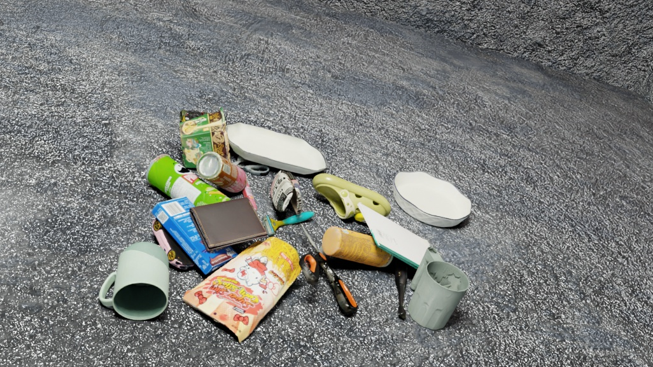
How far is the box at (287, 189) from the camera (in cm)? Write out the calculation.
Opposite edges: (283, 170), (283, 212)
True span: about 9.1 cm
Span in pixels = 212 - 170 = 42 px
Focal length: about 580 px
Depth = focal length * true span / span in pixels = 580 * 9.1 / 42 = 125.7 cm
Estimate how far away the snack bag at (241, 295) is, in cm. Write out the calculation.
Opposite edges: (280, 238), (212, 319)
True span: about 18.4 cm
Span in pixels = sqrt((280 - 212)^2 + (319 - 238)^2) = 106 px
Depth = focal length * true span / span in pixels = 580 * 18.4 / 106 = 100.7 cm
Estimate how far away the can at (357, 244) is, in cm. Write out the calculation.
Opposite edges: (322, 239), (393, 257)
True span: about 14.6 cm
Span in pixels = sqrt((393 - 322)^2 + (257 - 239)^2) = 73 px
Depth = focal length * true span / span in pixels = 580 * 14.6 / 73 = 116.0 cm
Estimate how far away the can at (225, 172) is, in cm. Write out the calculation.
Opposite edges: (198, 159), (245, 186)
True span: about 11.3 cm
Span in pixels = sqrt((245 - 198)^2 + (186 - 159)^2) = 54 px
Depth = focal length * true span / span in pixels = 580 * 11.3 / 54 = 121.4 cm
